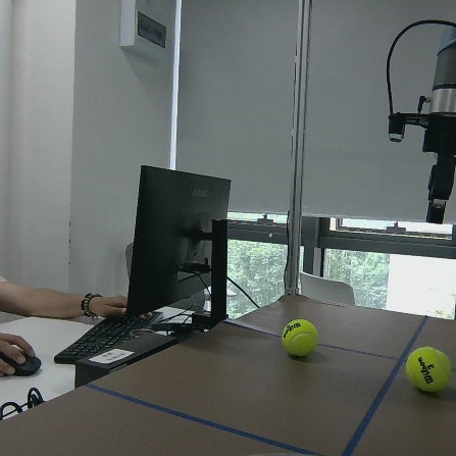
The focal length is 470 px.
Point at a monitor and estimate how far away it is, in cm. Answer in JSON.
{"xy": [180, 229], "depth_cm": 112.6}
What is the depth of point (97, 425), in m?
0.590
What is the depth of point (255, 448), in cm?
55.8
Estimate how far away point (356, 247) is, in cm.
274.1
